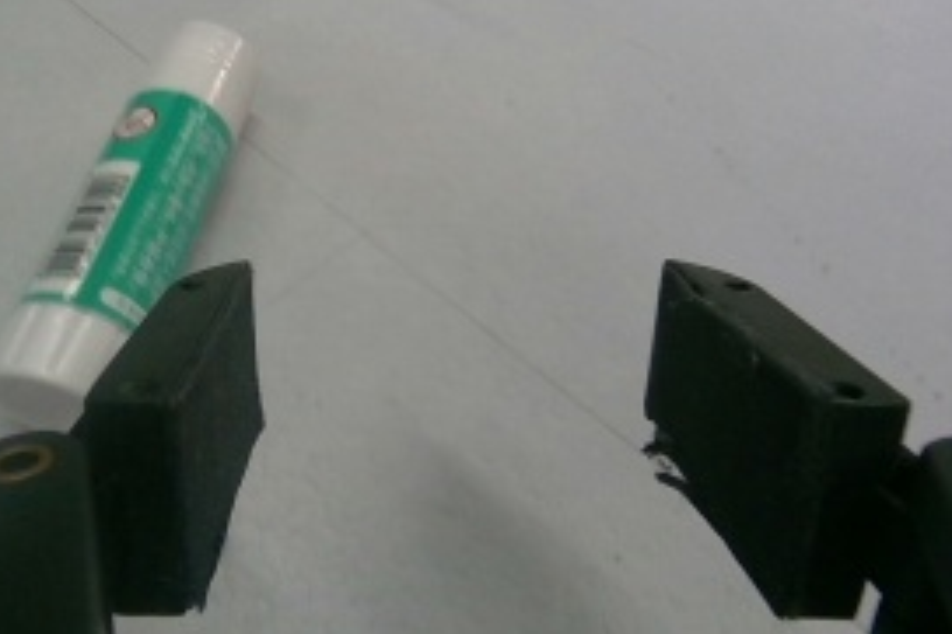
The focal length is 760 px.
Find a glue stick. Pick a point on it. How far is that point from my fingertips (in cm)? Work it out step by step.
Where the fingertips would meet: at (446, 334), depth ~ 11.2 cm
Glue stick: at (117, 257), depth ~ 13.8 cm
Forward = object depth - fingertip depth = 13.8 - 11.2 = 2.6 cm
Right of the fingertips ~ -5.8 cm
Down from the fingertips ~ -1.2 cm
Straight-line distance = sqrt(forward**2 + right**2 + down**2) = sqrt(2.6**2 + (-5.8)**2 + (-1.2)**2) = 6.5 cm
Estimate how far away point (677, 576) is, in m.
0.135
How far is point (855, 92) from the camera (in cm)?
21.6
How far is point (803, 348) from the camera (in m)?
0.076
